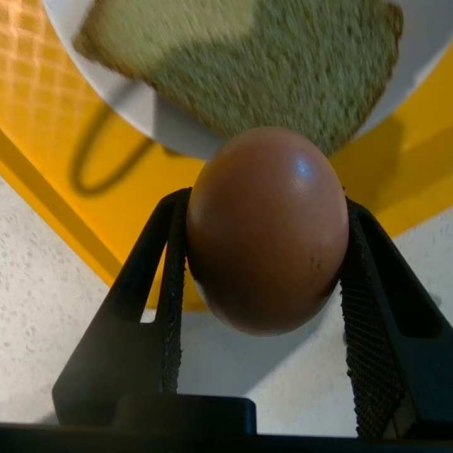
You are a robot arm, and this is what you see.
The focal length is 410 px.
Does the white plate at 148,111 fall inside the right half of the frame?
no
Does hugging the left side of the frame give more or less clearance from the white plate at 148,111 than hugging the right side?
less
